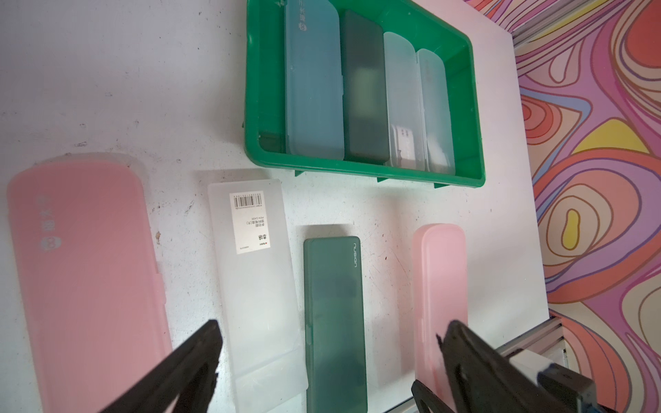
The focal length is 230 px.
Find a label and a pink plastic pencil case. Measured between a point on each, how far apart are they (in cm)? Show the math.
Label: at (251, 235), depth ≈ 22.6 cm
Pink plastic pencil case: at (439, 240), depth ≈ 26.9 cm
Offset in the image plane ≈ 20.4 cm
Depth offset = 26.9 − 22.6 = 4.3 cm
Distance = √(offset in the image plane² + depth offset²) = √(20.4² + 4.3²) = 20.8 cm
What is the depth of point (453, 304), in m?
0.280
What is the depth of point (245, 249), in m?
0.223
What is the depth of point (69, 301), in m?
0.172
